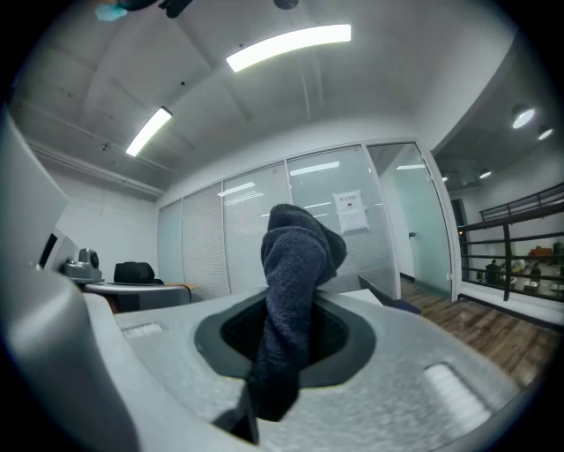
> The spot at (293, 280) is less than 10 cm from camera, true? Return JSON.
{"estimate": true}
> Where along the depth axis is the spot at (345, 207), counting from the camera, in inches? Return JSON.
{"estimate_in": 61.3}
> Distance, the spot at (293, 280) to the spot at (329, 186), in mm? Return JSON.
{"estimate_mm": 1761}
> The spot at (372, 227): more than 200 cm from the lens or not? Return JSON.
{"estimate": false}
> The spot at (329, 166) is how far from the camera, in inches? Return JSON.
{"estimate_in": 67.3}
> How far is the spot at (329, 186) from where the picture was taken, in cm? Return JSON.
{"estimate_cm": 166.0}
